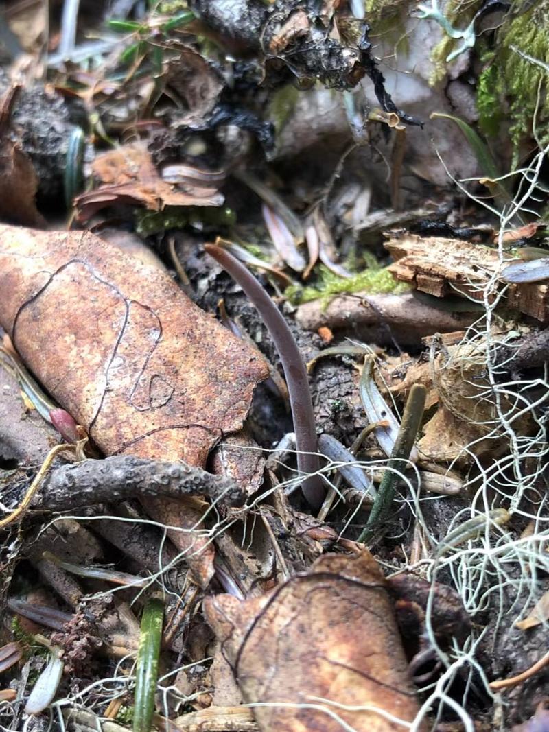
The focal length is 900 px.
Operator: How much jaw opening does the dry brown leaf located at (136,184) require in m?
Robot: 0.010m.
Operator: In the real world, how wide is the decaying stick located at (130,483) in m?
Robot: 0.005m.
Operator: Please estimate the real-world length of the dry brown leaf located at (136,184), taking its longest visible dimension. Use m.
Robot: 0.023m.
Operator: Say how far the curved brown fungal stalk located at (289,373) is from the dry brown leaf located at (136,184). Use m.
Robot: 0.046m.
